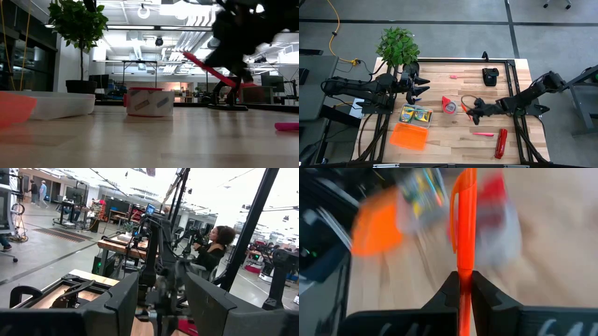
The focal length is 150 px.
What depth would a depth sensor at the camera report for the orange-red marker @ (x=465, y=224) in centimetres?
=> 9.1 cm
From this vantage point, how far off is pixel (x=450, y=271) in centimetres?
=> 25.3 cm
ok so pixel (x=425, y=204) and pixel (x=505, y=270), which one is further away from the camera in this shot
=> pixel (x=425, y=204)
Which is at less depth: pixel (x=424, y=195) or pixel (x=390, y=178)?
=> pixel (x=424, y=195)
